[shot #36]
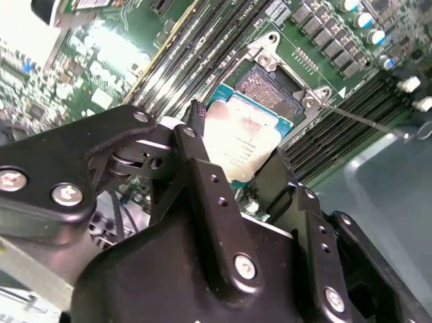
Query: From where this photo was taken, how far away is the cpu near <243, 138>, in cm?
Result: 14.8 cm
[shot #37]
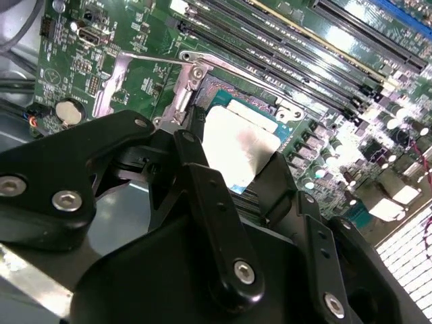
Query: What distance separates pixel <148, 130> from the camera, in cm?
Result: 10.6 cm
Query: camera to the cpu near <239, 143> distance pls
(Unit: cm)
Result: 15.0 cm
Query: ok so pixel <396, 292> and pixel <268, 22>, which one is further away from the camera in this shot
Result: Pixel <268, 22>
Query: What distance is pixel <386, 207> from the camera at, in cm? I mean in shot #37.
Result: 21.6 cm
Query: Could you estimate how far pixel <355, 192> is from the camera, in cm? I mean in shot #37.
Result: 24.3 cm
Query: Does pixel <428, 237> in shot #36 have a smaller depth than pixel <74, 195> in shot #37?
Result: No
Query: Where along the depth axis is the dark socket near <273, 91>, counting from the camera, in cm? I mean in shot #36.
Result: 19.5 cm
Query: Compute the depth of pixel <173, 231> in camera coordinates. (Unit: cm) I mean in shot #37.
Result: 7.5 cm
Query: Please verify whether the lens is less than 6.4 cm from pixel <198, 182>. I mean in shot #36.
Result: No
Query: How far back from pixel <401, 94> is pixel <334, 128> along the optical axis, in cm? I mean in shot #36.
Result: 2.7 cm
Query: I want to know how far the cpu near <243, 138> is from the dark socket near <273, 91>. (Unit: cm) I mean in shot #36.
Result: 6.6 cm
